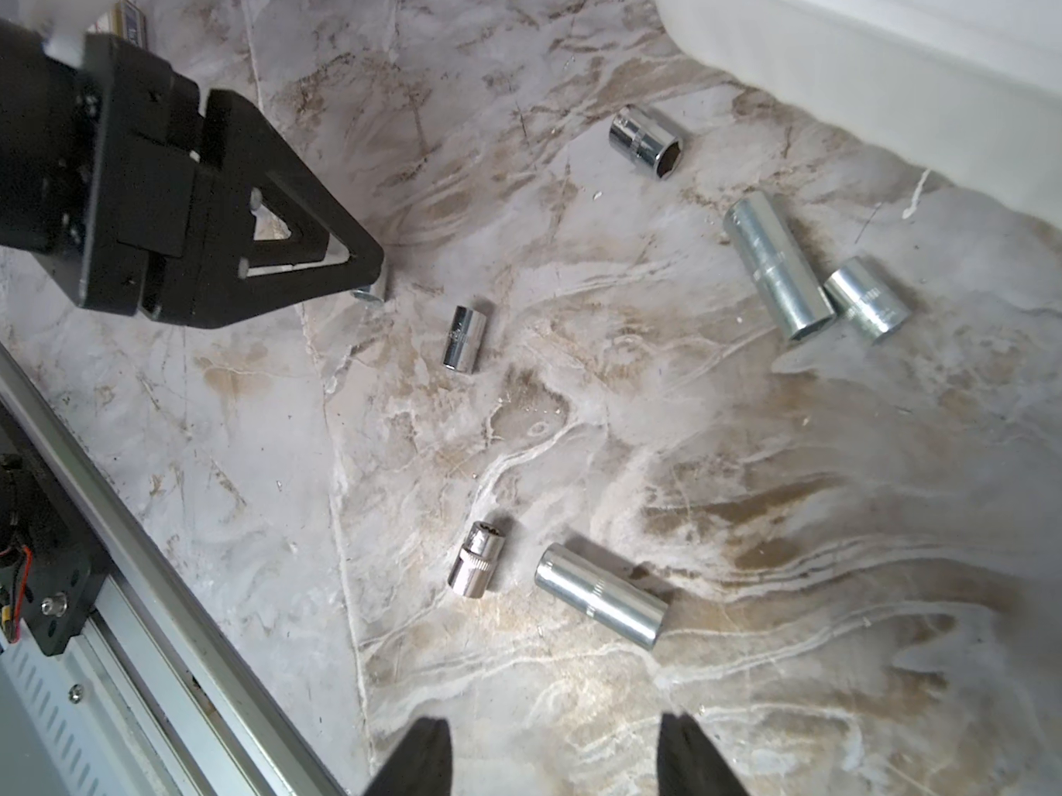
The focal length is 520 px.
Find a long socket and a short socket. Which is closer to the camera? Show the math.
Long socket: pixel (599, 595), depth ≈ 18.3 cm
Short socket: pixel (476, 559), depth ≈ 20.4 cm
Depths: 18.3 < 20.4
Answer: long socket
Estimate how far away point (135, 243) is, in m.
0.140
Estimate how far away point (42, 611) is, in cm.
30.9
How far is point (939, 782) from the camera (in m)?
0.155
